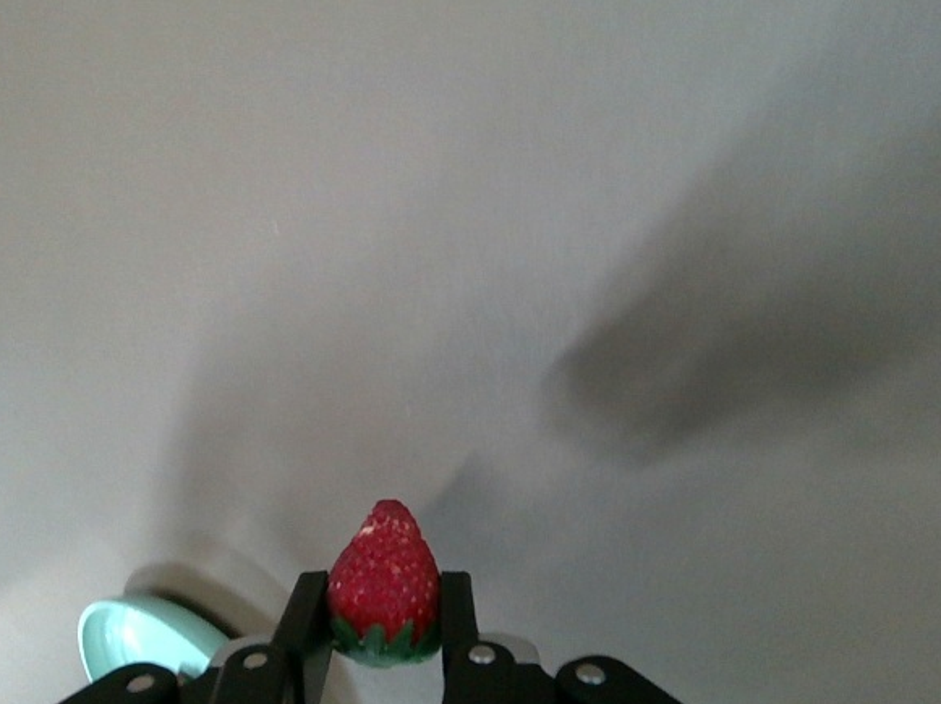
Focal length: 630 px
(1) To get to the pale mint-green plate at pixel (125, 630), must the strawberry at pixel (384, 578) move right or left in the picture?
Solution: left
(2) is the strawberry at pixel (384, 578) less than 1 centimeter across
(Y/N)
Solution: N.
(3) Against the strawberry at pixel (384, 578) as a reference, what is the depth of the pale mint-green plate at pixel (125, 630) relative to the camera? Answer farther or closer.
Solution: farther
